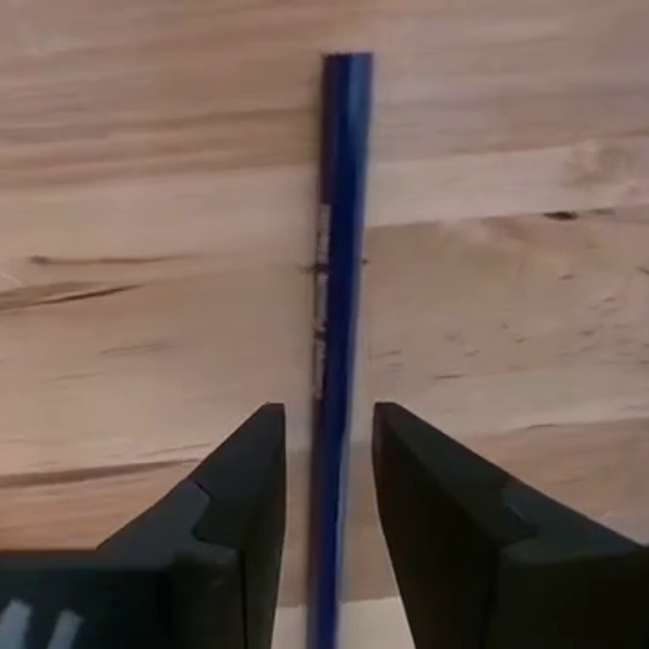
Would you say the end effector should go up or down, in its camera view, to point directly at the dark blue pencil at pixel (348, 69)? up
